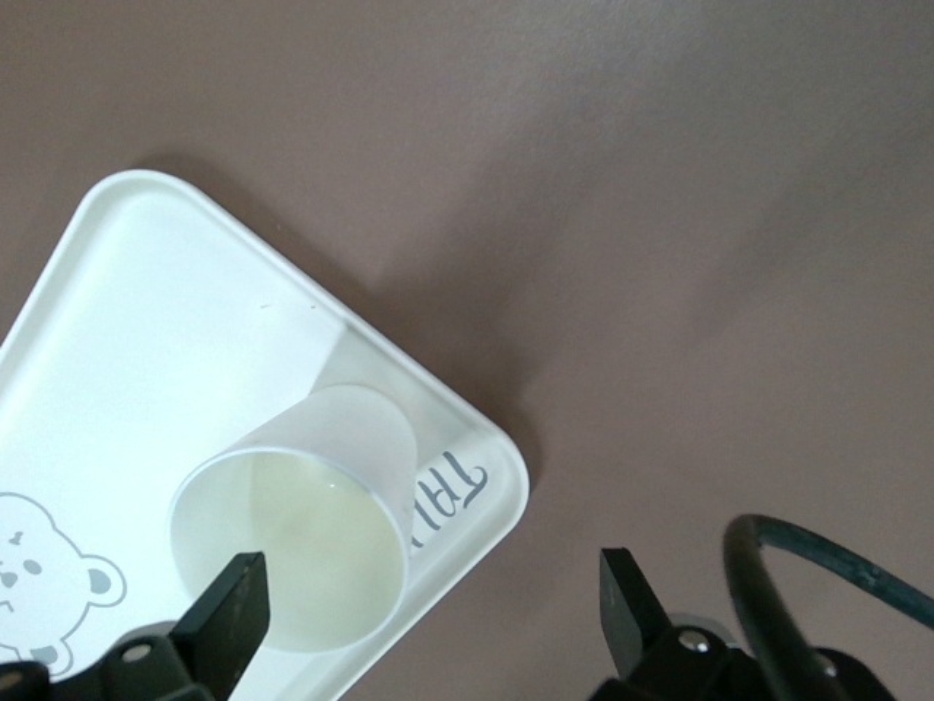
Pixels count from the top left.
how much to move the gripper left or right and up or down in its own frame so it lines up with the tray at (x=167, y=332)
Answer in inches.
To center the tray at (x=167, y=332) on the tool axis, the gripper moves 4.7 in to the left and 2.3 in up.
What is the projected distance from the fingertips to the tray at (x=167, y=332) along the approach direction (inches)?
3.5 in or so.
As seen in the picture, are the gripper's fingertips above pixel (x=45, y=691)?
Yes.
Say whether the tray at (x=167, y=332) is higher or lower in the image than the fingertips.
The tray at (x=167, y=332) is higher in the image.
